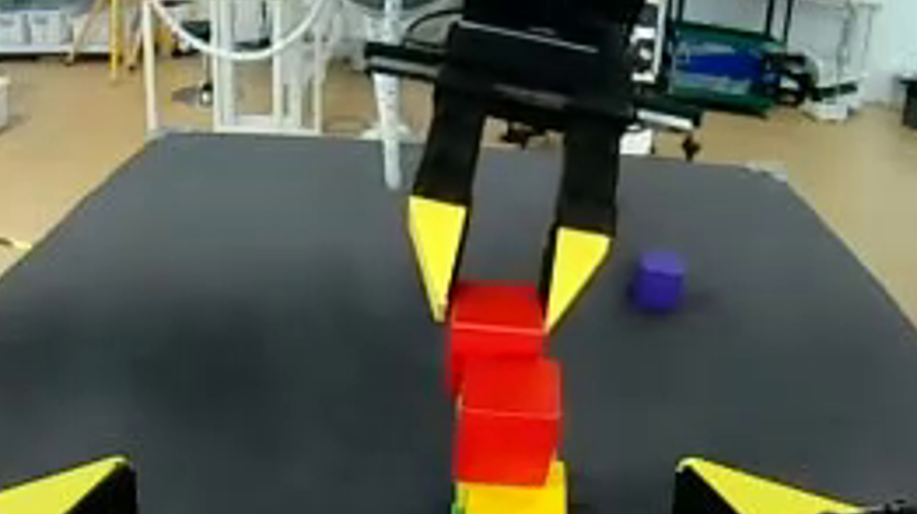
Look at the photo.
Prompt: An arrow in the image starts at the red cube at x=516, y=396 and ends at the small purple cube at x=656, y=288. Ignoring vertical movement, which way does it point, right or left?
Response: right

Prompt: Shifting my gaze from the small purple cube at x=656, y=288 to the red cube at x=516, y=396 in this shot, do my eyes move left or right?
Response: left

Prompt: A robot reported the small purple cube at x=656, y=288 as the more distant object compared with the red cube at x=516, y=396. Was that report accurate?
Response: yes

